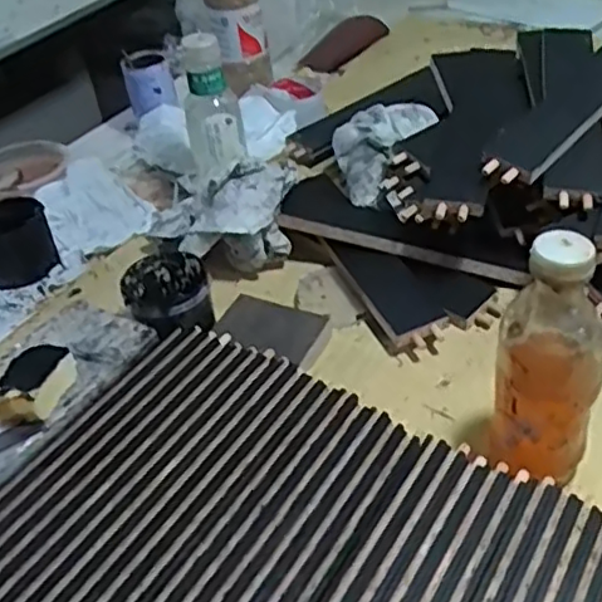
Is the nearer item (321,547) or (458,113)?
(321,547)

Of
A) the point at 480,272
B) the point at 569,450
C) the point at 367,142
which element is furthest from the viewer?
the point at 367,142

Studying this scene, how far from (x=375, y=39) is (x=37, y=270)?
2.406 feet

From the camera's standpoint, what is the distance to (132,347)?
63.9 cm

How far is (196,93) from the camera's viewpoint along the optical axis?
83.5 cm

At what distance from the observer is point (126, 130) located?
44.62 inches

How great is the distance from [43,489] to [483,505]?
0.307 metres

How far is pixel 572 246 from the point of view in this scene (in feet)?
1.548

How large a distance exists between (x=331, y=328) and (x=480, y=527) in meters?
0.269

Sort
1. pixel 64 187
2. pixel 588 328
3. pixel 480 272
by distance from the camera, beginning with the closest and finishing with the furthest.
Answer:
1. pixel 588 328
2. pixel 480 272
3. pixel 64 187

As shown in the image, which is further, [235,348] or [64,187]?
[64,187]

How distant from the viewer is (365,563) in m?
0.487

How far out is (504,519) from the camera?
1.650 feet

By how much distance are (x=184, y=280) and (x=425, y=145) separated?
30.2cm

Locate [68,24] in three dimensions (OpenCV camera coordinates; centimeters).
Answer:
(-51.1, -60.8, 162.9)

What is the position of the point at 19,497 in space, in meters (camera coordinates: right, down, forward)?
(-0.197, 0.136, 0.545)

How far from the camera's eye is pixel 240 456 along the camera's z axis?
1.834 feet

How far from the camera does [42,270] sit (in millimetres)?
854

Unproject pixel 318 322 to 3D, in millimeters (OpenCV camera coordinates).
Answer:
(17, 20, 726)

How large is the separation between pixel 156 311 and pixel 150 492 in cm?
17.7

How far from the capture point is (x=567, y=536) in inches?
19.25

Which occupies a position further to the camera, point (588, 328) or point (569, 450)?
point (569, 450)

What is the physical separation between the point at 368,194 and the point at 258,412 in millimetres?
349
